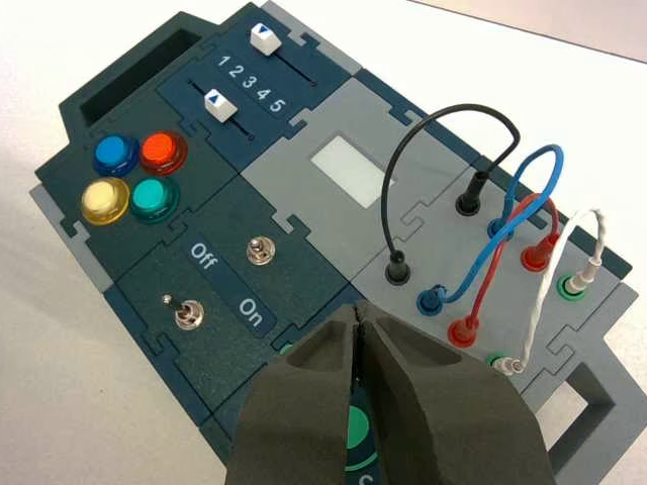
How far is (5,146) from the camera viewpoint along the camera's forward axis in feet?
1.381

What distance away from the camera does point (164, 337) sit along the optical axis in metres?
0.241

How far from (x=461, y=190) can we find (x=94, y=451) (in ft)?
1.018

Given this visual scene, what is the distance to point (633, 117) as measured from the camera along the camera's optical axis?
0.334m

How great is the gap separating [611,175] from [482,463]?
33.0 cm

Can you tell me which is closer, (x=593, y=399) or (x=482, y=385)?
(x=482, y=385)

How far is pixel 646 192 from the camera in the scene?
1.028 feet

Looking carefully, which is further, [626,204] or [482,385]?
[626,204]

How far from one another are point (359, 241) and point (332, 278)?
26 mm

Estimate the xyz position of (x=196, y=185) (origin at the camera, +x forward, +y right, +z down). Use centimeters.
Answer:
(27.1, -8.0, -3.6)

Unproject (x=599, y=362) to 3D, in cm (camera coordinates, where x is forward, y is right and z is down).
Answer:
(20.3, 13.3, 5.8)

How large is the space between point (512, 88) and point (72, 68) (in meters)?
0.430

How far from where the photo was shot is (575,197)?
0.320 m

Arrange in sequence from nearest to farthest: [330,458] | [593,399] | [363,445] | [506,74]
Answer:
[330,458] → [363,445] → [593,399] → [506,74]

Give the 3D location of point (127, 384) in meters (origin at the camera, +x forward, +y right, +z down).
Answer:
(0.323, -0.146, 0.106)

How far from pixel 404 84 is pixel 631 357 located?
27.1 cm

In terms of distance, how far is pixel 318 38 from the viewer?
0.977 ft

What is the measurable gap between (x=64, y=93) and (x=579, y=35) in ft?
1.595

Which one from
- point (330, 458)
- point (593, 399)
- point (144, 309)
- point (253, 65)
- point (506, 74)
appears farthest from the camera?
point (506, 74)

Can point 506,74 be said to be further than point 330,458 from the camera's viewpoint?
Yes

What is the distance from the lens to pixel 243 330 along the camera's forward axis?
235 mm

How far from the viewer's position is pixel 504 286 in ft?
0.729

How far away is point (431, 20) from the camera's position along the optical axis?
396 millimetres
